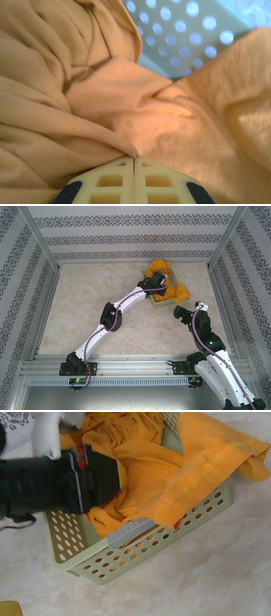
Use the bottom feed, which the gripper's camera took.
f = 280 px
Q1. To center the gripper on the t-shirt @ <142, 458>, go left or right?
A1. left

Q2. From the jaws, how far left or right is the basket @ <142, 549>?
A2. left: 0.6 inches

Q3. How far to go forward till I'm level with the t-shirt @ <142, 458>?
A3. approximately 11.5 inches

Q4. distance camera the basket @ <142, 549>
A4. approximately 12.5 inches

